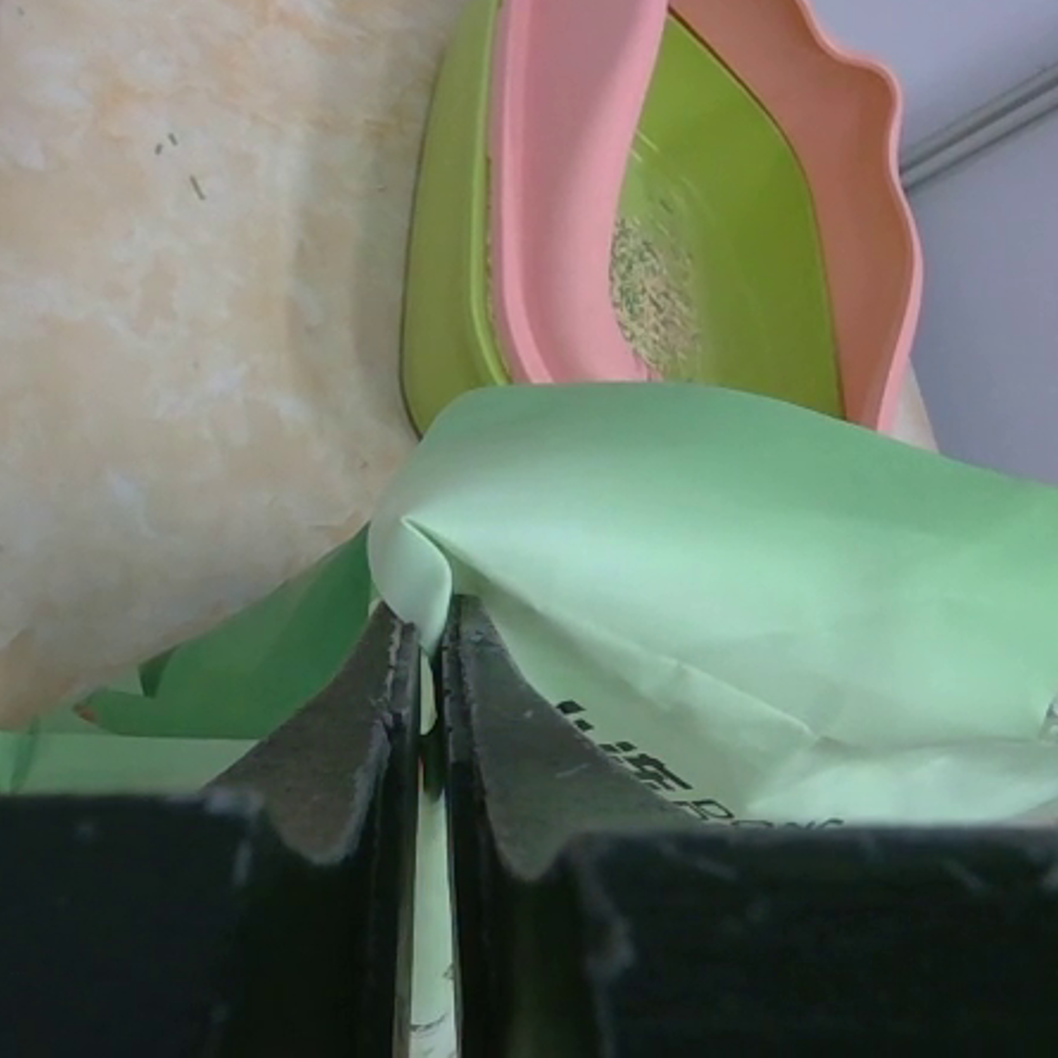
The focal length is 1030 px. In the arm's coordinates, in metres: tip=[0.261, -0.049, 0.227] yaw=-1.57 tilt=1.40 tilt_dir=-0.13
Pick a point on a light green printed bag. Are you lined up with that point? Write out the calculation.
Light green printed bag: pixel (740, 559)
Where the gripper would land if it went straight down: (433, 620)
Error right in the image ≈ 0.024 m
Error up in the image ≈ 0.003 m
Image right, in the arm's axes = (cos(yaw), sin(yaw)) = (cos(-1.57), sin(-1.57)) = (0.001, -1.000)
Image up, in the arm's axes = (-sin(yaw), cos(yaw)) = (1.000, 0.001)
Move = error right × image right + error up × image up = 0.024 × (0.001, -1.000) + 0.003 × (1.000, 0.001) = (0.003, -0.024) m
New position = tip + move = (0.261, -0.049) + (0.003, -0.024) = (0.264, -0.073) m
Length of the move = √(0.003² + (-0.024)²) = 0.024 m
Lined up (within 0.02 m)? 0.024 ≥ 0.02, so no
